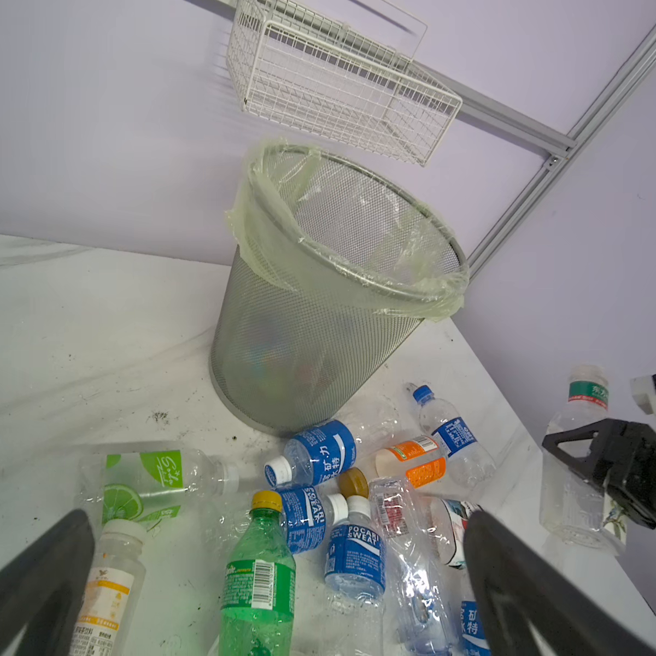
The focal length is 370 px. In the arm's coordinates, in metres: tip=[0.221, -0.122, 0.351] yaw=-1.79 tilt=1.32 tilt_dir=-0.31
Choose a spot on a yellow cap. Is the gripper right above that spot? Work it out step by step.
Yellow cap: at (267, 499)
Going straight down, the gripper lands: below the image
Offset right in the image: about 0.081 m
Offset up in the image: about 0.124 m
Image right, in the arm's axes = (cos(yaw), sin(yaw)) = (cos(-1.79), sin(-1.79)) = (-0.217, -0.976)
Image up, in the arm's axes = (-sin(yaw), cos(yaw)) = (0.976, -0.217)
Move = offset right * image right + offset up * image up = 0.081 * (-0.217, -0.976) + 0.124 * (0.976, -0.217) = (0.103, -0.106) m
Goal = tip + move = (0.221, -0.122) + (0.103, -0.106) = (0.324, -0.228) m
Distance to move = sqrt(0.103^2 + (-0.106)^2) = 0.148 m
Lined up (within 0.02 m)? 0.148 >= 0.02, so no
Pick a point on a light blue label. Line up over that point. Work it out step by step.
Light blue label: at (304, 509)
Going straight down, the gripper lands: below the image
Offset right in the image: about 0.131 m
Offset up in the image: about 0.132 m
Image right, in the arm's axes = (cos(yaw), sin(yaw)) = (cos(-1.79), sin(-1.79)) = (-0.217, -0.976)
Image up, in the arm's axes = (-sin(yaw), cos(yaw)) = (0.976, -0.217)
Move = offset right * image right + offset up * image up = 0.131 * (-0.217, -0.976) + 0.132 * (0.976, -0.217) = (0.100, -0.157) m
Goal = tip + move = (0.221, -0.122) + (0.100, -0.157) = (0.321, -0.279) m
Distance to move = sqrt(0.100^2 + (-0.157)^2) = 0.186 m
Already lined up (within 0.02 m)? 0.186 >= 0.02, so no
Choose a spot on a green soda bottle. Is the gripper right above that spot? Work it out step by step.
Green soda bottle: at (260, 570)
Going straight down, the gripper lands: below the image
Offset right in the image: about 0.072 m
Offset up in the image: about 0.063 m
Image right, in the arm's axes = (cos(yaw), sin(yaw)) = (cos(-1.79), sin(-1.79)) = (-0.217, -0.976)
Image up, in the arm's axes = (-sin(yaw), cos(yaw)) = (0.976, -0.217)
Move = offset right * image right + offset up * image up = 0.072 * (-0.217, -0.976) + 0.063 * (0.976, -0.217) = (0.046, -0.084) m
Goal = tip + move = (0.221, -0.122) + (0.046, -0.084) = (0.267, -0.206) m
Distance to move = sqrt(0.046^2 + (-0.084)^2) = 0.096 m
Lined up (within 0.02 m)? 0.096 >= 0.02, so no
